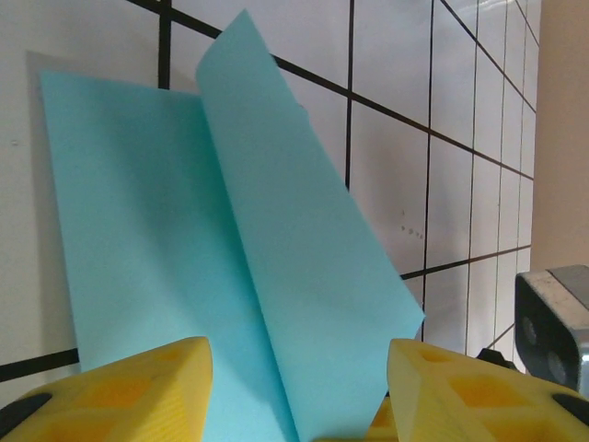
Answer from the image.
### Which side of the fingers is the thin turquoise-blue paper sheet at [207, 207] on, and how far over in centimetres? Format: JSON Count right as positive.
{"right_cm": -3.1}

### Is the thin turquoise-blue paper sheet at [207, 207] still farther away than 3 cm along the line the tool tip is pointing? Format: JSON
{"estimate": true}

